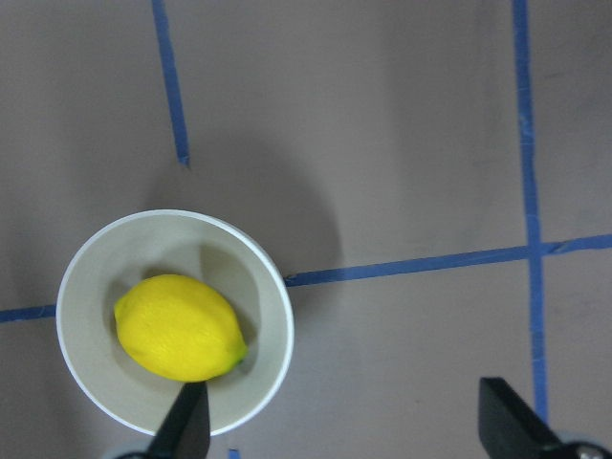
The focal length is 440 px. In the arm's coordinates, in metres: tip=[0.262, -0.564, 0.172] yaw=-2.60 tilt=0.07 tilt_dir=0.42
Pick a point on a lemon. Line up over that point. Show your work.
Lemon: at (177, 327)
Where the gripper would land: (341, 281)
Error right in the picture ≈ -0.105 m
Error up in the picture ≈ -0.016 m
Picture right, in the arm's axes = (cos(yaw), sin(yaw)) = (cos(-2.60), sin(-2.60)) = (-0.857, -0.516)
Picture up, in the arm's axes = (-sin(yaw), cos(yaw)) = (0.516, -0.857)
Move = error right × picture right + error up × picture up = -0.105 × (-0.857, -0.516) + (-0.016) × (0.516, -0.857) = (0.082, 0.068) m
Target = tip + move = (0.262, -0.564) + (0.082, 0.068) = (0.344, -0.496) m
Distance to move = √(0.082² + 0.068²) = 0.107 m
Lined up before the move (within 0.02 m)? 0.107 ≥ 0.02, so no
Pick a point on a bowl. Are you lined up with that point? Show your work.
Bowl: at (141, 246)
Where the gripper would land: (341, 281)
Error right in the picture ≈ -0.141 m
Error up in the picture ≈ 0.033 m
Picture right, in the arm's axes = (cos(yaw), sin(yaw)) = (cos(-2.60), sin(-2.60)) = (-0.857, -0.516)
Picture up, in the arm's axes = (-sin(yaw), cos(yaw)) = (0.516, -0.857)
Move = error right × picture right + error up × picture up = -0.141 × (-0.857, -0.516) + 0.033 × (0.516, -0.857) = (0.138, 0.044) m
Target = tip + move = (0.262, -0.564) + (0.138, 0.044) = (0.400, -0.520) m
Distance to move = √(0.138² + 0.044²) = 0.145 m
Lined up (within 0.02 m)? 0.145 ≥ 0.02, so no
